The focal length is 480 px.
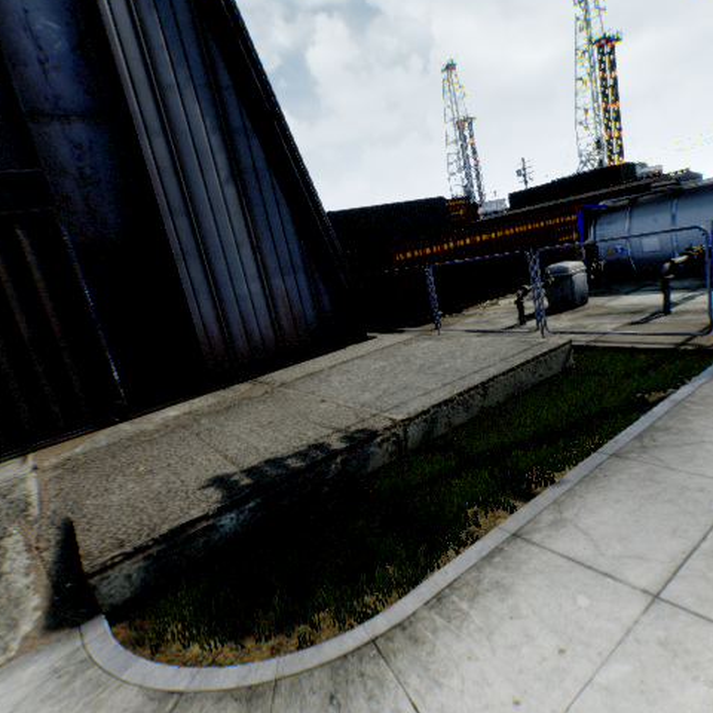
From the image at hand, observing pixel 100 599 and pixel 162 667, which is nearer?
pixel 162 667

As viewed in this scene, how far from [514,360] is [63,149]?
31.5ft

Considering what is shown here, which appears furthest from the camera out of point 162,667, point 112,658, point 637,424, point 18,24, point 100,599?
point 18,24

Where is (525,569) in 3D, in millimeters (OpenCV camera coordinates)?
(1459, 1828, 3955)

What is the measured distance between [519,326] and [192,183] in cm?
921

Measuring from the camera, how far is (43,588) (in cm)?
525

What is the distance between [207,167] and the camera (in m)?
11.3

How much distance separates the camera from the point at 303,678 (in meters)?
3.48

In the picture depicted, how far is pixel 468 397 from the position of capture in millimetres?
7446

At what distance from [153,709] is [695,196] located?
59.6 ft

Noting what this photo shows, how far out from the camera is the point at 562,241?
21120 millimetres

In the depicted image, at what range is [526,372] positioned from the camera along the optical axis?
8205 millimetres

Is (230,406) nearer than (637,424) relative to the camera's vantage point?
No

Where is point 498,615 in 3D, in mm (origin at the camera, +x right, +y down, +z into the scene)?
(1102, 1992, 3558)

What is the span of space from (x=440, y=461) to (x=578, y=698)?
3617 millimetres

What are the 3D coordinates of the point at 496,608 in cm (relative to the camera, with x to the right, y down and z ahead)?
(111, 197, 363)

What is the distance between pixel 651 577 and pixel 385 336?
10.4m

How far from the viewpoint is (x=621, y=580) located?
11.7 feet

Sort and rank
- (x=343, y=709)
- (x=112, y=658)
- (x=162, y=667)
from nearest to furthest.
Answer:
1. (x=343, y=709)
2. (x=162, y=667)
3. (x=112, y=658)

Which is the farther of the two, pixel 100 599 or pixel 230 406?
pixel 230 406

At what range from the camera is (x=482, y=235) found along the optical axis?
18.3m

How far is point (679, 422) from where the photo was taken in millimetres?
5754

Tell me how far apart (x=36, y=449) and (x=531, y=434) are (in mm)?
9061
